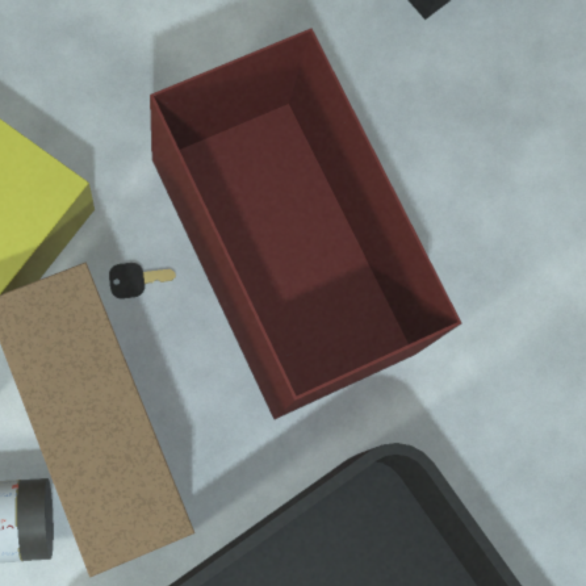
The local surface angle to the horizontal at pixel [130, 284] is 0°.
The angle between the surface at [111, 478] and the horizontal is 0°.
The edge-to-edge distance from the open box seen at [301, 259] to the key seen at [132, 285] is 17mm.
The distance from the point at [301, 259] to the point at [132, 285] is 105mm.
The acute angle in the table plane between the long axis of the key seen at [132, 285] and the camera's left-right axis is 8°.
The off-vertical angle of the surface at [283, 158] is 90°.
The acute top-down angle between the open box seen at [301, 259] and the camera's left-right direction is 64°.
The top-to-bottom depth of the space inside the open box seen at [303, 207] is 101mm.
